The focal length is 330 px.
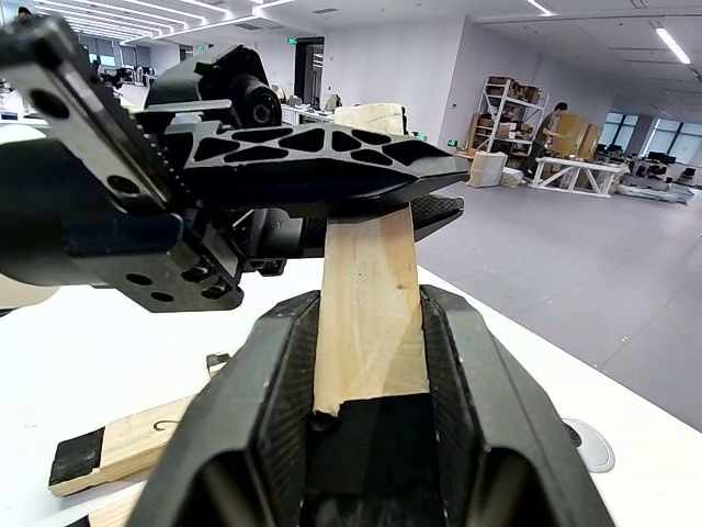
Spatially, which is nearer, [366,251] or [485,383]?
[485,383]

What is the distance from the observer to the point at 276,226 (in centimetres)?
14.0

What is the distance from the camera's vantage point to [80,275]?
0.356ft

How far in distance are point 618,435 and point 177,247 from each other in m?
0.40

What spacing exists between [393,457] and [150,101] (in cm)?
14.7

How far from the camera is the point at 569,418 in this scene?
1.066ft

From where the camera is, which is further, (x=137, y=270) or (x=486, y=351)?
(x=137, y=270)

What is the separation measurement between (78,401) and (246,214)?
0.27 m

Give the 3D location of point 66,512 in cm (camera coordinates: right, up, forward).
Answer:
(-18.2, -14.3, 20.0)

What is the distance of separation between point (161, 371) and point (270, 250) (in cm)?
24.7

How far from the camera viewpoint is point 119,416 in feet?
0.86

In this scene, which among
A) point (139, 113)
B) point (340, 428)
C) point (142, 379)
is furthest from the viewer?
point (142, 379)

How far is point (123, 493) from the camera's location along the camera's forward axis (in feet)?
0.71

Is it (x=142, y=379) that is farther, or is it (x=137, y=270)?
(x=142, y=379)

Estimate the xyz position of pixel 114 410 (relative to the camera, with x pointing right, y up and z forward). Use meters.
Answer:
(-0.200, -0.105, 0.269)

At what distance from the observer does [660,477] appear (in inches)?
10.89

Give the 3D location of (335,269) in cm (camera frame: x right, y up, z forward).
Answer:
(-0.8, 0.3, 9.7)

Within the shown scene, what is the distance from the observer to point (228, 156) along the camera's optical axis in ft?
0.31

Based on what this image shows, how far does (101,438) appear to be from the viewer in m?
0.23

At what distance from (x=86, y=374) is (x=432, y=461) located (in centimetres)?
34.7

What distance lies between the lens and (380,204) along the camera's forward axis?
0.334ft

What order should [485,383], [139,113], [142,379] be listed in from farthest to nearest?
[142,379] > [139,113] > [485,383]

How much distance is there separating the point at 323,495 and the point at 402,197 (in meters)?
0.08
